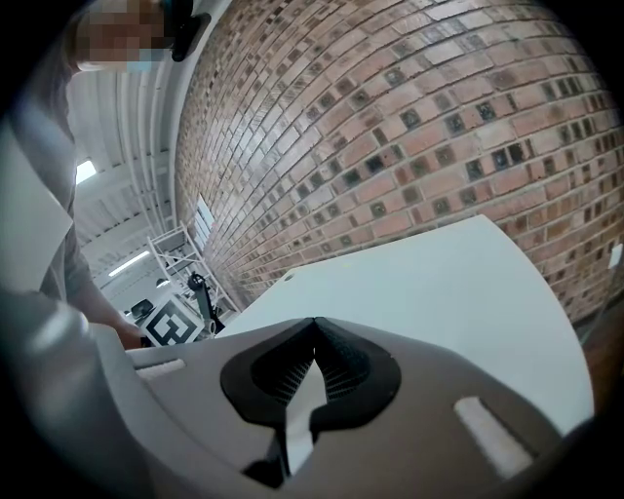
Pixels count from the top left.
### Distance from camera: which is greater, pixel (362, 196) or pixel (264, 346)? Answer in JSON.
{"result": "pixel (362, 196)"}

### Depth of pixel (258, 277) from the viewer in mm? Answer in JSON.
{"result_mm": 1115}

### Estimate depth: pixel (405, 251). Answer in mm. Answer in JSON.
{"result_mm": 340}

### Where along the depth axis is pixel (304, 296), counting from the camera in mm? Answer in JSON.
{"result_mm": 429}

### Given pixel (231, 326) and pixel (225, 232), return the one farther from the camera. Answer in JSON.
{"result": "pixel (225, 232)"}

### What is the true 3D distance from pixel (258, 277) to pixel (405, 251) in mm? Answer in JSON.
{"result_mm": 1048}

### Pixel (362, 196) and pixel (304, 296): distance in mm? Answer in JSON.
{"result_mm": 352}

